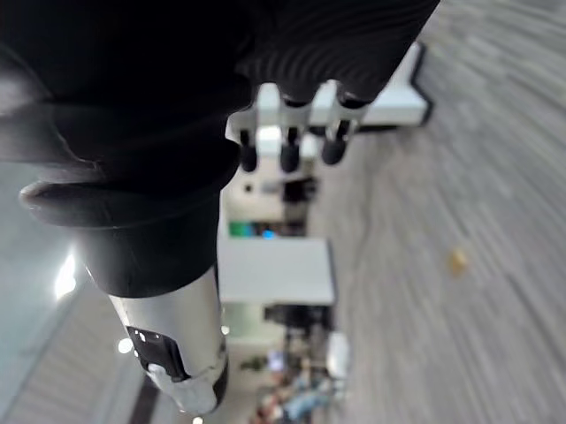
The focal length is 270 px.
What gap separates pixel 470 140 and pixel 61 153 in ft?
4.965

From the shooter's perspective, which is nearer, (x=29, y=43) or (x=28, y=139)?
(x=29, y=43)

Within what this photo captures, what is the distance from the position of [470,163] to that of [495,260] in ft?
1.454

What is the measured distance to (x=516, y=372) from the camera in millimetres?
969

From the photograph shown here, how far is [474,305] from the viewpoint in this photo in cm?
121.3

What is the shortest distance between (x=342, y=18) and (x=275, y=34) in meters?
0.017

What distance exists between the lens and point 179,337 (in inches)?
9.21

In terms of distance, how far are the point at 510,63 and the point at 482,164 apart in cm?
38.2

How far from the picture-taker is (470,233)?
1228 mm

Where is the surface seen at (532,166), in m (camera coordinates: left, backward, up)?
(-0.863, -0.885, 0.189)

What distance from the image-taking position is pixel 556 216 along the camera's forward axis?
0.805m

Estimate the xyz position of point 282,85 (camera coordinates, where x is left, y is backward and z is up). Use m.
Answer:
(-0.003, -0.113, 0.058)

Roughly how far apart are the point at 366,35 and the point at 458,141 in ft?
4.987

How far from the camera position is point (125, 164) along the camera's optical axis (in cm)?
8.6

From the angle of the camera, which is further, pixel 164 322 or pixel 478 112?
pixel 478 112

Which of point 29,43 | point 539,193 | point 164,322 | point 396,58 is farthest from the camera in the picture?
point 539,193

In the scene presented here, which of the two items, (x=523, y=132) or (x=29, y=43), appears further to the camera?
(x=523, y=132)

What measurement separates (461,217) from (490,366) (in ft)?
2.146

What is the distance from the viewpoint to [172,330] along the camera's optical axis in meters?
0.226

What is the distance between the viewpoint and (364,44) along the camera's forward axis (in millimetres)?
90

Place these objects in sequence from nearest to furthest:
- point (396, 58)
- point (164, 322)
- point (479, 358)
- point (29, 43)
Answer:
point (29, 43) → point (396, 58) → point (164, 322) → point (479, 358)

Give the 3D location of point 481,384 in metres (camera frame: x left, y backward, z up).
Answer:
(-0.906, -1.162, -0.714)

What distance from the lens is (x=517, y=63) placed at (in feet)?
3.030
